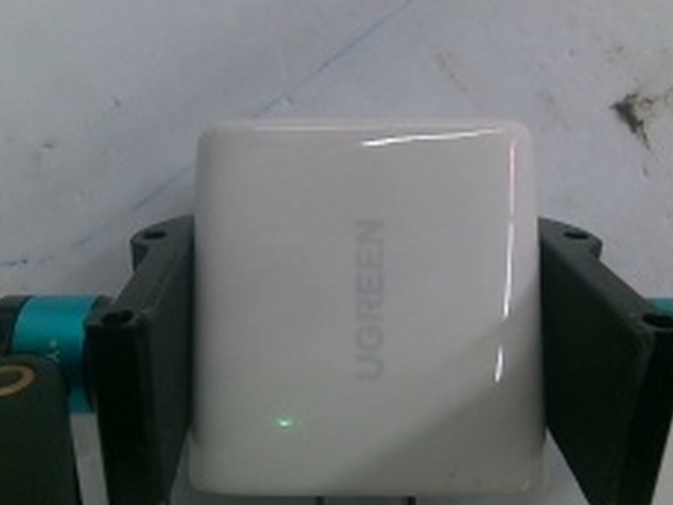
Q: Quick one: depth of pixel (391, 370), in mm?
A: 81mm
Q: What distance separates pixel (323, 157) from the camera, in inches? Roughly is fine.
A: 3in
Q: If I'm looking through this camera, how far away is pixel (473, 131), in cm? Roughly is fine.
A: 8cm
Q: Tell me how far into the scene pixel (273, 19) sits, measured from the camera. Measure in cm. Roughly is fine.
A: 12cm
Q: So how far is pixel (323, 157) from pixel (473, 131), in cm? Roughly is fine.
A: 2cm
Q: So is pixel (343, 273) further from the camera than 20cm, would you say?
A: No
